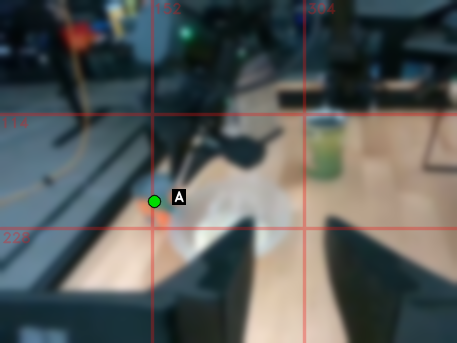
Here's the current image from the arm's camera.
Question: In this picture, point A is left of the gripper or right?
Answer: Left.

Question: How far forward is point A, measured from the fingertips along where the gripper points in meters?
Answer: 0.296 meters.

